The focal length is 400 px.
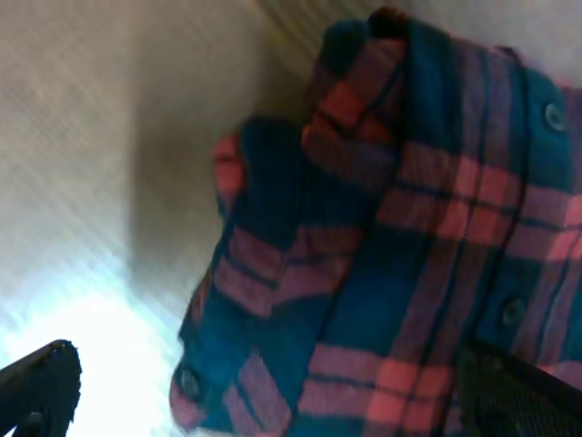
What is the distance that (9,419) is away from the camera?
6.7 cm

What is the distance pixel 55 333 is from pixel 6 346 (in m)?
0.02

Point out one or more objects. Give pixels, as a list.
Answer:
- shirt (415,243)

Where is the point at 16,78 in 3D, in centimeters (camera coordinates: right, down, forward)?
(-11.5, -5.9, 15.4)

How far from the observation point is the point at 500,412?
7.1 cm

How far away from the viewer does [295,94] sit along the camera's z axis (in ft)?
0.62

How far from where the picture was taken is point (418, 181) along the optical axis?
4.80 inches

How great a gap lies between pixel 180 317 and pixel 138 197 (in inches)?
2.29

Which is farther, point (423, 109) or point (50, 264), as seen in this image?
point (50, 264)

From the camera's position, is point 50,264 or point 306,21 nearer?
point 50,264

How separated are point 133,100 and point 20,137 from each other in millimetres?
50

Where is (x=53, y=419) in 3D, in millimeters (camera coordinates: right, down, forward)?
(-51, 43, 80)

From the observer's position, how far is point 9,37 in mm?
153

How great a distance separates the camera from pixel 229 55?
18.0 centimetres

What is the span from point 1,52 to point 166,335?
0.14 m

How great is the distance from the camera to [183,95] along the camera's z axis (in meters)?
0.17

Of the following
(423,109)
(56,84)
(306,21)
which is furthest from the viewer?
(306,21)

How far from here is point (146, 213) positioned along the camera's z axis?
172 mm
